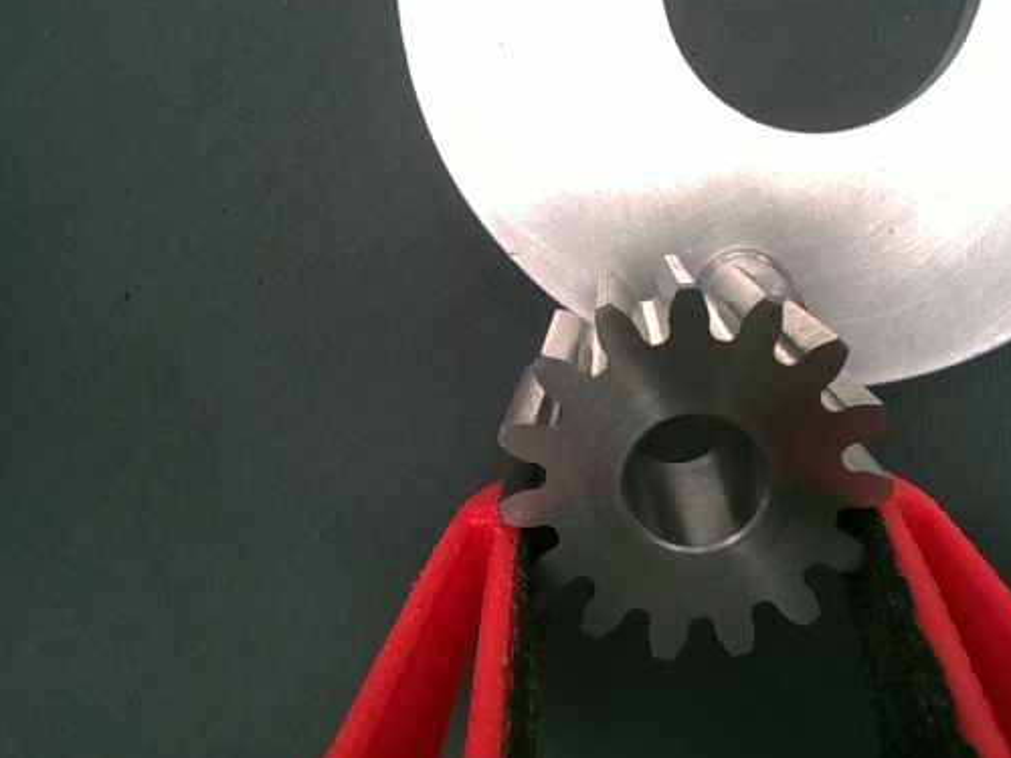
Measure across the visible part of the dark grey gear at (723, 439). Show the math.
Physical span ≈ 3.4 cm
Endpoints: (558, 542), (842, 367)
Apparent span = √((842 - 558)² + (542 - 367)²) = 334 px
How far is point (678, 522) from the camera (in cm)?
8.7
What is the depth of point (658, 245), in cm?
13.1
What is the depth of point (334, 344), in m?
0.145
